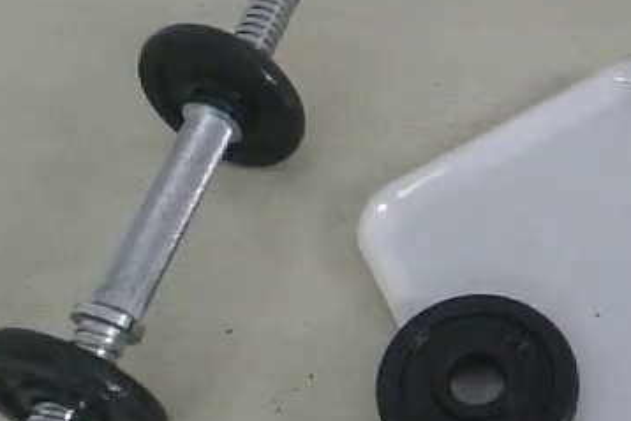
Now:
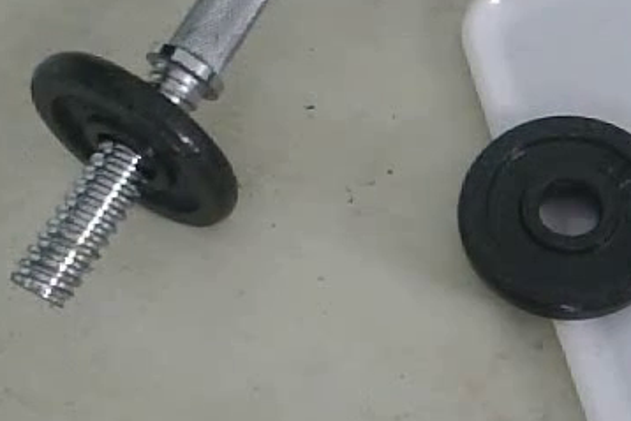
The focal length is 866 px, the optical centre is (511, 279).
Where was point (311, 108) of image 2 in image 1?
[230, 331]
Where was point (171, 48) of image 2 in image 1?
[91, 306]
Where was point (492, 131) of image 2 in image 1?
[397, 322]
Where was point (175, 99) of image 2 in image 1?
[100, 351]
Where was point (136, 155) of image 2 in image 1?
[69, 410]
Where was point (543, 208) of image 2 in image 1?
[454, 383]
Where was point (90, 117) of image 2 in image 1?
[22, 383]
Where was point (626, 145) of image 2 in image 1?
[518, 312]
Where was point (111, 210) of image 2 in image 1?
out of view
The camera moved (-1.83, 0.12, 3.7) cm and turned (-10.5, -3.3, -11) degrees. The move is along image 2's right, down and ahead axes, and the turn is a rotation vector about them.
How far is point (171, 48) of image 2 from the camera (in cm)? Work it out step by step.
In image 1: (91, 306)
Lens distortion: small
With the camera's turn undone = (91, 306) rotated by (10.5, 3.3, 11) degrees = (161, 73)
Parallax in y = 73 - 48 = 25 px
Pixels from centre = 73 - 279 = -206 px
Depth = (focal length · move down - pixels from centre · move ahead) / parallax = (866 · 0.12 - (-206) · 3.7) / 25 = (103.92 - (-762.2)) / 25 = 866.12 / 25 = 34.6 cm
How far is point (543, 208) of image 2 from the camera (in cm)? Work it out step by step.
In image 1: (454, 383)
Lens distortion: small
With the camera's turn undone = (454, 383) rotated by (10.5, 3.3, 11) degrees = (500, 217)
Parallax in x = 500 - 543 = -43 px
Pixels from centre = 500 - 511 = -11 px
Depth = (focal length · move right - pixels from centre · move ahead) / parallax = (866 · (-1.83) - (-11) · 3.7) / (-43) = (-1584.78 - (-40.7)) / (-43) = -1544.08 / (-43) = 35.9 cm
